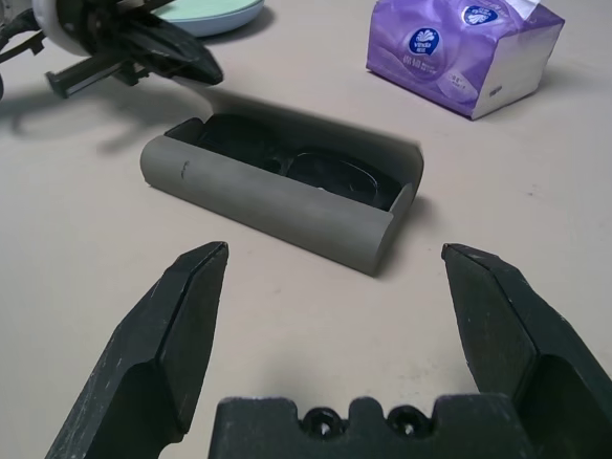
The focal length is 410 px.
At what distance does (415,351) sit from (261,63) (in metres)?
0.32

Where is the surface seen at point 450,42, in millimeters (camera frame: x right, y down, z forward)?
(108, -140, 308)

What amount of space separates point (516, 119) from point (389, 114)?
9.9cm

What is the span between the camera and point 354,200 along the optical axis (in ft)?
0.70

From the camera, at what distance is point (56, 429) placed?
0.14 meters

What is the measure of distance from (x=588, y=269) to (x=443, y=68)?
0.605ft

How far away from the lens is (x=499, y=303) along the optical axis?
9.4 centimetres

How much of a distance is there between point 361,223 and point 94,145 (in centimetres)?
20.1

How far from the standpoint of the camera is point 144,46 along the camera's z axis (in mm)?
268

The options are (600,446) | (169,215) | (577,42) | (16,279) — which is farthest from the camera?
(577,42)

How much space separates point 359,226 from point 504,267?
0.10 metres

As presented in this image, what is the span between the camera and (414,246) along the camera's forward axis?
21.9cm

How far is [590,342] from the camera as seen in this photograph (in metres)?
0.18

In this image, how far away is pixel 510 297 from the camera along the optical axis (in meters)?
0.09

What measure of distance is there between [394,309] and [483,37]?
0.711ft

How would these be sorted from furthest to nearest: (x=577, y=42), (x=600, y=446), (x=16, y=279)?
(x=577, y=42), (x=16, y=279), (x=600, y=446)

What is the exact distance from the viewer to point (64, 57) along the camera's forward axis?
1.294 feet

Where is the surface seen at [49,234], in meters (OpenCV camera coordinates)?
(-0.138, 0.003, 0.216)

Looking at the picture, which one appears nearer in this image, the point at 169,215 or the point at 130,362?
the point at 130,362

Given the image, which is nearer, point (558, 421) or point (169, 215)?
point (558, 421)

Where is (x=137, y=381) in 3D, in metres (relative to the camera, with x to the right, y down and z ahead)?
(-0.031, 0.028, 0.075)

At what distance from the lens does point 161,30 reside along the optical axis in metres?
0.28

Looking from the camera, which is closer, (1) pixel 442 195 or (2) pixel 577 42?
(1) pixel 442 195
